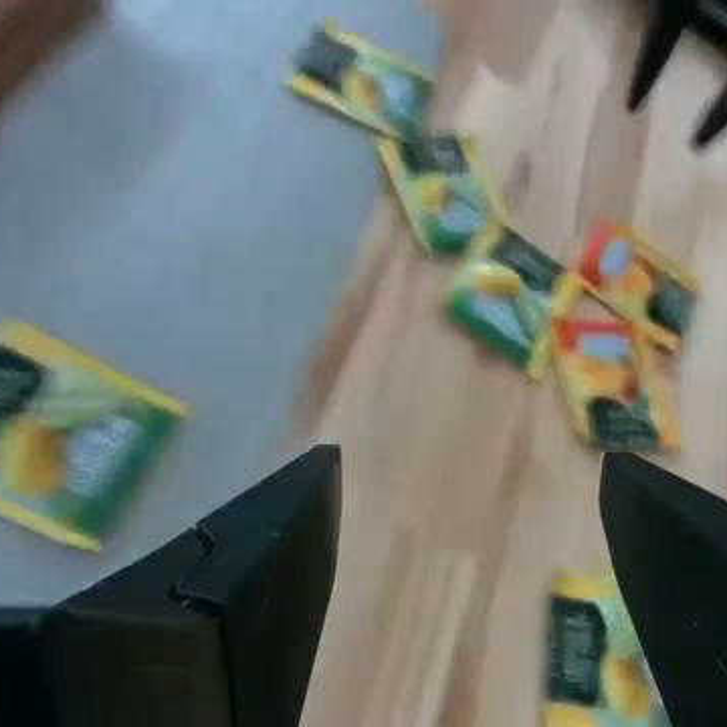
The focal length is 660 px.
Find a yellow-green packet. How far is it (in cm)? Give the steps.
Location: (352, 77)
Endpoints: (301, 50), (426, 112)
Size in pixels = sqrt((426 - 301)^2 + (112 - 50)^2) = 140 px
Real size: about 8.0 cm
Distance = focal length * real size / size in pixels = 660 * 8.0 / 140 = 37.7 cm
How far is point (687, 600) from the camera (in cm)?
8.0
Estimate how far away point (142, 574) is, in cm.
6.5
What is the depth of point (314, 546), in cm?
8.5
